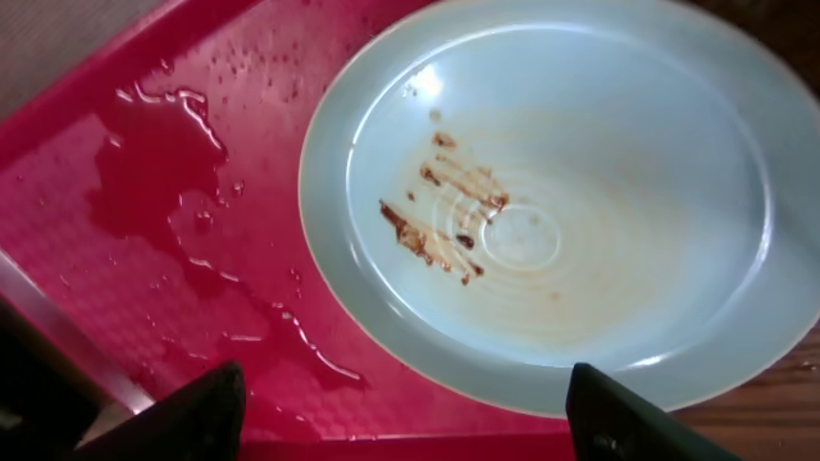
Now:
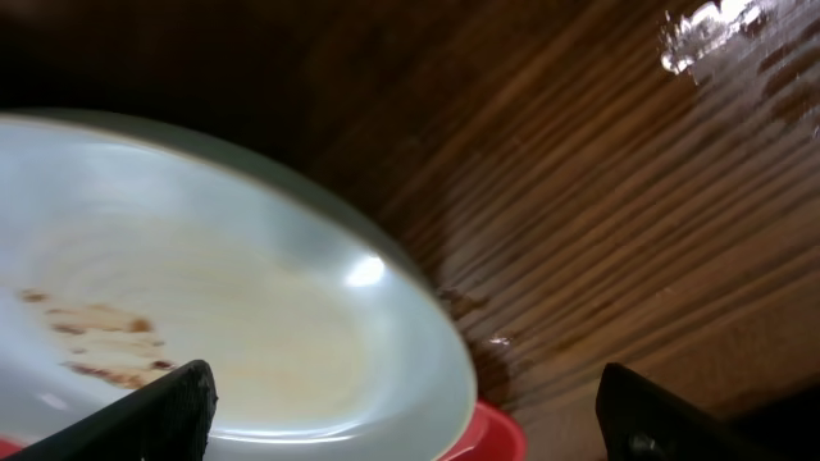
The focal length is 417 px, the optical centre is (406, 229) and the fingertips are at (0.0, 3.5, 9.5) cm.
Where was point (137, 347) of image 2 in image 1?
[468, 217]
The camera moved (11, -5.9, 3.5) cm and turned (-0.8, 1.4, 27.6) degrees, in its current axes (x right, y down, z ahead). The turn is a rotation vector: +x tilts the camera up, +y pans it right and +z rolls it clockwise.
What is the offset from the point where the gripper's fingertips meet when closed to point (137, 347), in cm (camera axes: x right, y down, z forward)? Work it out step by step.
Same point in image 1: (468, 217)
Lens distortion: small
Corrected for the turn = (468, 217) rotated by (0.8, -1.4, -27.6) degrees = (444, 187)
Disparity in x = 444 - 137 = 307 px
Pixels from centre = 444 - 406 = 38 px
Depth = (focal length * move right - pixels from centre * move ahead) / disparity = (417 * 11 - 38 * 3.5) / 307 = (4587 - 133) / 307 = 4454 / 307 = 14.5 cm
Right of the camera = (x - centre x) * depth / focal length = (137 - 406) * 14.5 / 417 = -9.4 cm
Down from the camera = (y - centre y) * depth / focal length = (347 - 229) * 14.5 / 417 = 4.1 cm
From the fingertips = (right, down, depth) - fingertips = (-9.4, 4.1, 14.5) - (0.0, 3.5, 9.5) = (-9.4, 0.6, 5.0) cm
Between the fingers? no
